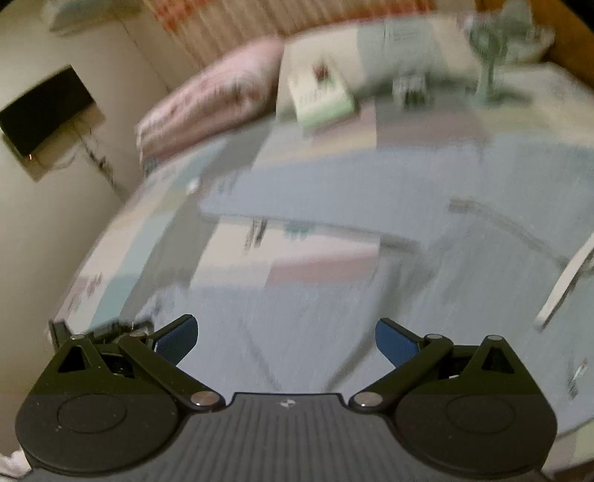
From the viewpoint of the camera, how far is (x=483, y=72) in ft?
1.326

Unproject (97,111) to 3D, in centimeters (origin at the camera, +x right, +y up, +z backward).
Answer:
(-143.4, 107.7, -149.2)

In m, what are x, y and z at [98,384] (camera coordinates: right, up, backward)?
(-0.048, -0.032, -0.051)

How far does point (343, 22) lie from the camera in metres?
1.589

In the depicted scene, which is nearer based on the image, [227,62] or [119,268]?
[119,268]

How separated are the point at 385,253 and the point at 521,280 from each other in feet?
0.604

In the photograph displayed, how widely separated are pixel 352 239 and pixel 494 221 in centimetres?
20.9

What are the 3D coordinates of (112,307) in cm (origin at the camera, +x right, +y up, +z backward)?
(-45.2, -13.4, -59.6)

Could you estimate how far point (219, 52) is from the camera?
196.4cm

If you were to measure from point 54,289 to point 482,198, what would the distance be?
1916mm

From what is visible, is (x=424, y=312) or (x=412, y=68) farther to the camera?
(x=412, y=68)

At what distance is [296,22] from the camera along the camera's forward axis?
1664mm

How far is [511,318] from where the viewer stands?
0.695ft

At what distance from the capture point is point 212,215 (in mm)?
628

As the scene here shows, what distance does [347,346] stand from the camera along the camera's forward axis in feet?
0.949

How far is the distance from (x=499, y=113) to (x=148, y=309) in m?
0.872

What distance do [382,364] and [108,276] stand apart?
80.8cm

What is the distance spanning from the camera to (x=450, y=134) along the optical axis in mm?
444

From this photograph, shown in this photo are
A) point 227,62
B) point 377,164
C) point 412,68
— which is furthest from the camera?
point 227,62

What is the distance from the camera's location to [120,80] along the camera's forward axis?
5.383ft

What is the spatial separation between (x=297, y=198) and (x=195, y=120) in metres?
0.798

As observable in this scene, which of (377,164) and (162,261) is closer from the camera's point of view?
(377,164)

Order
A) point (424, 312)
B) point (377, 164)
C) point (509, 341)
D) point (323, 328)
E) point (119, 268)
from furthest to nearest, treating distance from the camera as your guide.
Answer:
point (119, 268) > point (377, 164) > point (323, 328) > point (424, 312) > point (509, 341)
